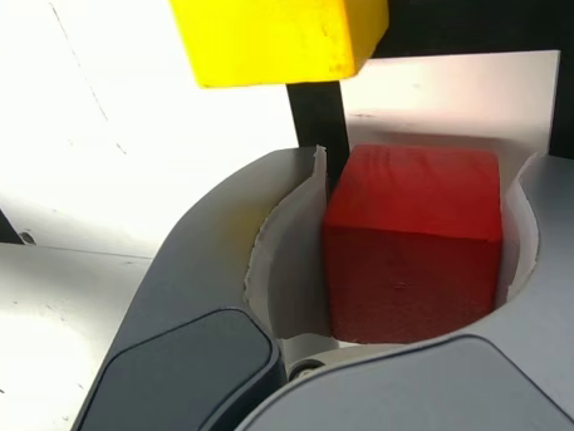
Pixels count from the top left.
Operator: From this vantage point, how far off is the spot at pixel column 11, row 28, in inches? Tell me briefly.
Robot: The spot at pixel column 11, row 28 is at a depth of 7.1 inches.
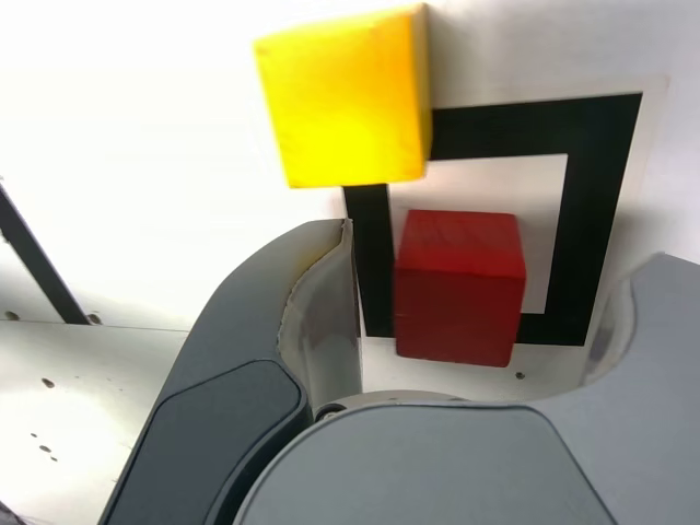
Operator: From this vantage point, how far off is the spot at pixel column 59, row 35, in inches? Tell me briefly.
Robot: The spot at pixel column 59, row 35 is at a depth of 6.1 inches.
